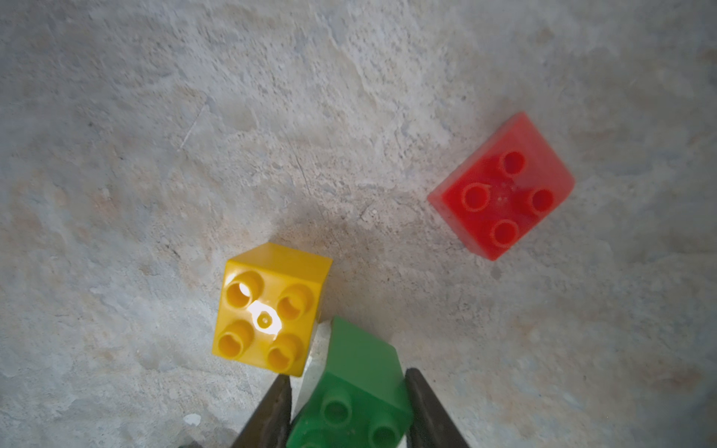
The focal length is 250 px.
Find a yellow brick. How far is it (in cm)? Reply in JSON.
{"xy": [270, 302], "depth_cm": 8.2}
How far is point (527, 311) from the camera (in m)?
0.116
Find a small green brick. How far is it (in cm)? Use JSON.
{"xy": [357, 413], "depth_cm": 7.6}
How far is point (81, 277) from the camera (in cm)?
12.3
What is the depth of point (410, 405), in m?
0.081
